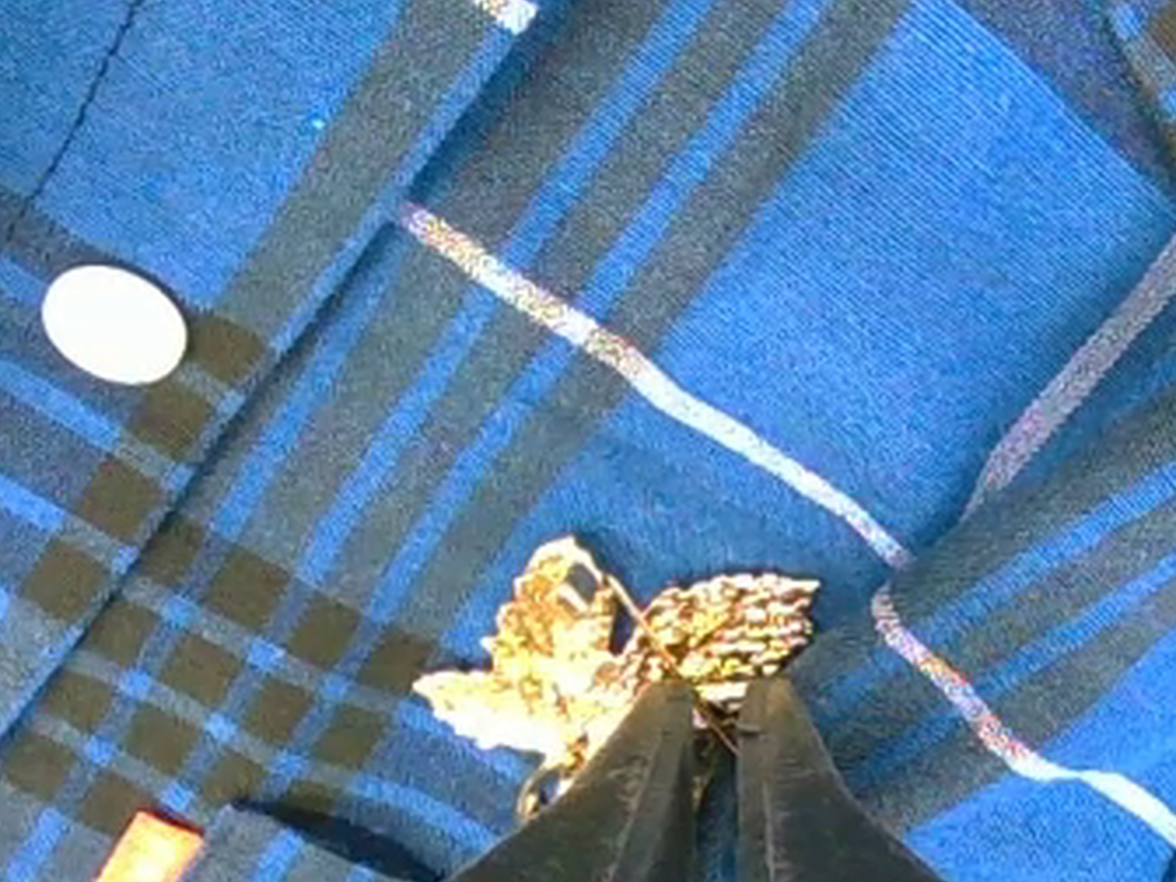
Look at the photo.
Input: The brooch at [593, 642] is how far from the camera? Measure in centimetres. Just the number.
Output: 15.0
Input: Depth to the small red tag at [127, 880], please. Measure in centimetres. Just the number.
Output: 15.4
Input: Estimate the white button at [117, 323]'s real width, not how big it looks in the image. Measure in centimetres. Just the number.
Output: 1.4
